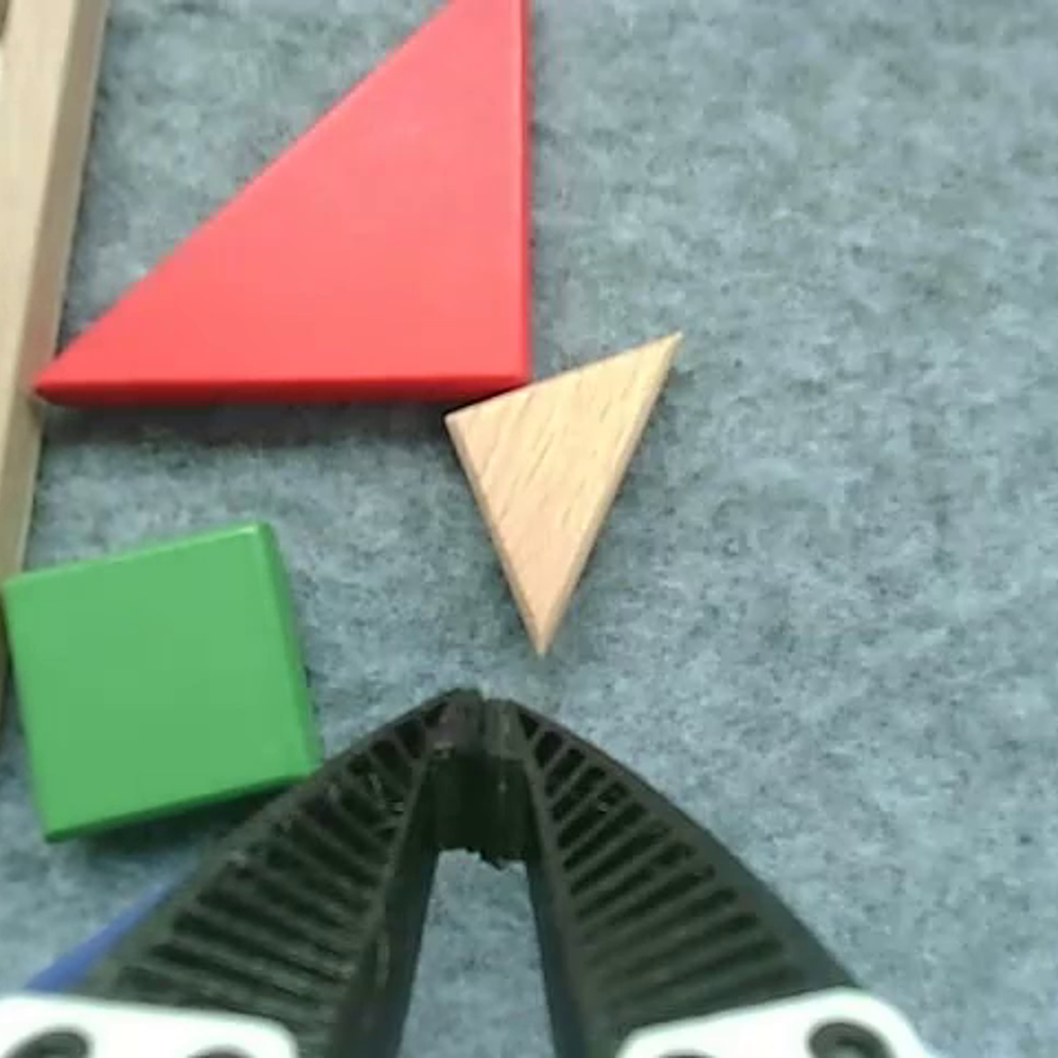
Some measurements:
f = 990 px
Q: Does moving the green square a short way to the right in the image take it farther from the small wooden triangle @ (x=549, y=446)?
A: no
Q: Sweeping your eyes across the image from right to left, which do you reach first, the green square or the small wooden triangle @ (x=549, y=446)?
A: the small wooden triangle
